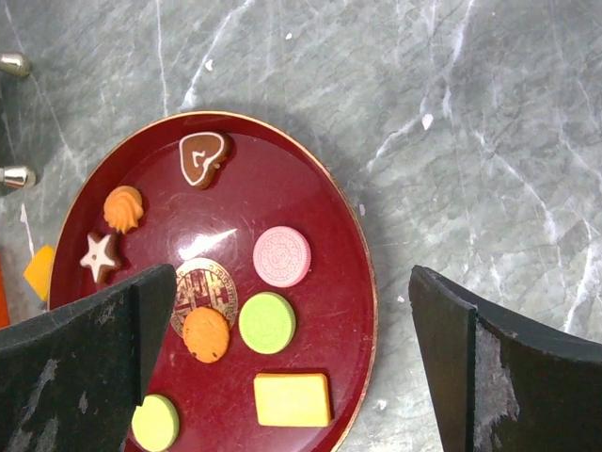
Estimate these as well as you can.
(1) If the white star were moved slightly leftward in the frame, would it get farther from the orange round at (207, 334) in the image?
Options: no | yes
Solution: yes
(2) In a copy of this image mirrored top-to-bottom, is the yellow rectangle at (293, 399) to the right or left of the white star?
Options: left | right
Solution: right
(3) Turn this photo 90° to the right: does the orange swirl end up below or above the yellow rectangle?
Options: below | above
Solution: above
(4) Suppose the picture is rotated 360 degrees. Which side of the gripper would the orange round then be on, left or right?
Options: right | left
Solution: left
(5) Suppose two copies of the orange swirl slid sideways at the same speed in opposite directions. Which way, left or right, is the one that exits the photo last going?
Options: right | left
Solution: right
